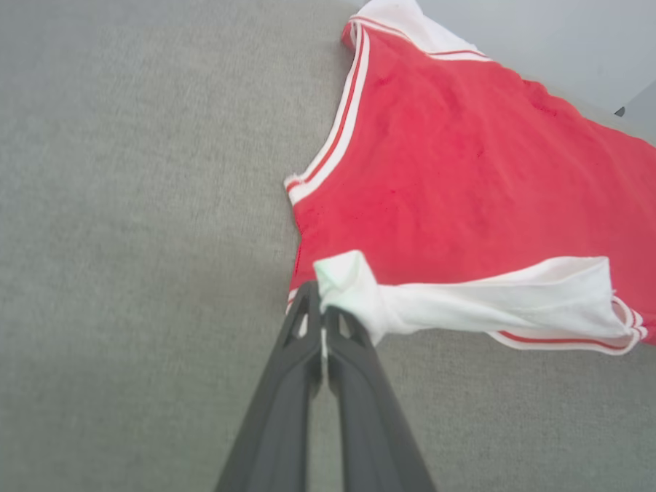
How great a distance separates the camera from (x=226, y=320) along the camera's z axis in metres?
0.199

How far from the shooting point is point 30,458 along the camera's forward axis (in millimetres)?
159

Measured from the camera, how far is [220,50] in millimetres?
276

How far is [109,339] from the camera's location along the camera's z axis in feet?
0.596

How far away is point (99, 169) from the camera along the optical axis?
20.8cm

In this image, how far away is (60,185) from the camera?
0.651ft

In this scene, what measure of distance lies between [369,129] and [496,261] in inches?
5.30

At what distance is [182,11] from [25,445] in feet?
1.036

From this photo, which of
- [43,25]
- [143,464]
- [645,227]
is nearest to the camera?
[143,464]

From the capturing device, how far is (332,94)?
0.934 ft

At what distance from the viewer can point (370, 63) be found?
11.72 inches

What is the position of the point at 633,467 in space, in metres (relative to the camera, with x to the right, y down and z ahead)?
(0.214, 0.156, 0.244)

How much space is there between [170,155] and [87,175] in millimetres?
48

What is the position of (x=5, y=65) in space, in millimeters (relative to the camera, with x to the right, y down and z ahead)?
(-215, -120, 225)

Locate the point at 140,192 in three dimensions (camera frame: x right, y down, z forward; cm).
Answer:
(-11.0, -3.2, 20.9)

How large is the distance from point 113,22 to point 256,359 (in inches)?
10.83

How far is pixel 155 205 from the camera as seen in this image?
209 mm

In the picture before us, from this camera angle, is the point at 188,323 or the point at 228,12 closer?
the point at 188,323

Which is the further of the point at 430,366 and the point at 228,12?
the point at 228,12

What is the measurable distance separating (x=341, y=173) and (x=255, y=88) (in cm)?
9.5

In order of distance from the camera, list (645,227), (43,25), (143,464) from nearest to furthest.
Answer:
(143,464) → (43,25) → (645,227)

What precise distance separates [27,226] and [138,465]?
136 millimetres
